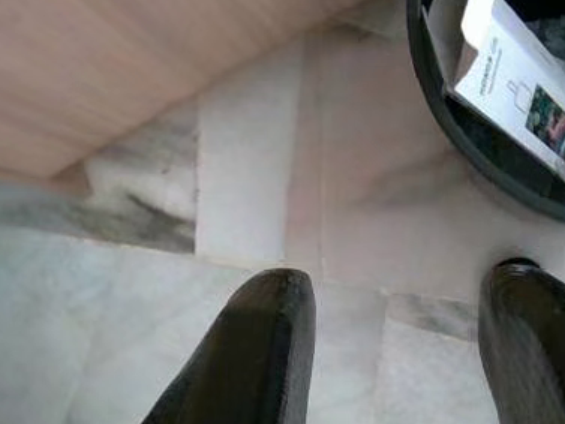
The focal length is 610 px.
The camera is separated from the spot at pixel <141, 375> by 0.75 meters.
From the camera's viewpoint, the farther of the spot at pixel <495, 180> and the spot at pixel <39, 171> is the spot at pixel <39, 171>.
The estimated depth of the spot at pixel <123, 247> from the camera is 0.77 meters.
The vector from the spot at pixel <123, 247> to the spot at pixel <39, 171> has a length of 0.13 meters.
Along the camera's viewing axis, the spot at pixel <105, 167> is 0.78 meters out.
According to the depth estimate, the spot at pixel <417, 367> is 0.64 meters from the camera.
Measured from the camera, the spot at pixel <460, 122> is 0.44 meters away.
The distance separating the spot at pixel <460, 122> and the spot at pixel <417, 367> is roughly 0.31 meters.
